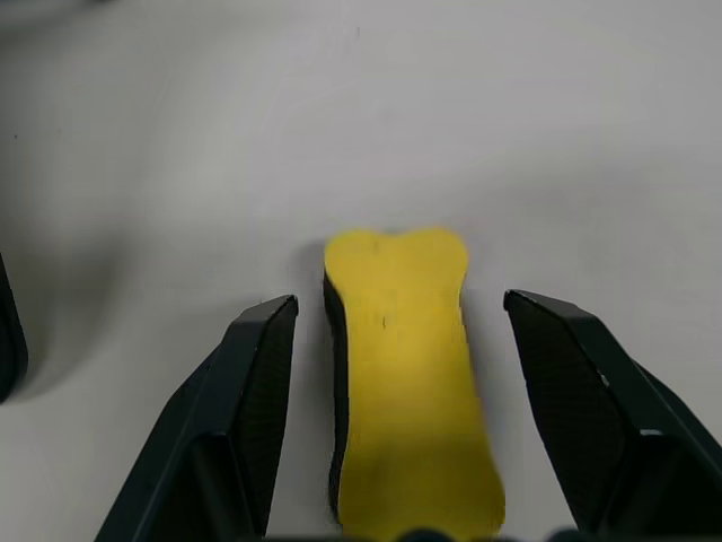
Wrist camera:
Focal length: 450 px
* **the small bright yellow oblong eraser at (407, 372) distance from lens:** 9.5 centimeters
* **the surface at (251, 413) distance from lens:** 6.8 centimeters
* **the surface at (235, 449) distance from lens:** 6.2 centimeters
* **the surface at (478, 496) distance from lens:** 8.4 centimeters
* **the surface at (209, 437) distance from lens:** 6.1 centimeters
* **the surface at (386, 365) distance from lens:** 9.5 centimeters
* **the surface at (295, 250) camera distance:** 12.6 centimeters
* **range to the surface at (229, 213):** 12.9 centimeters
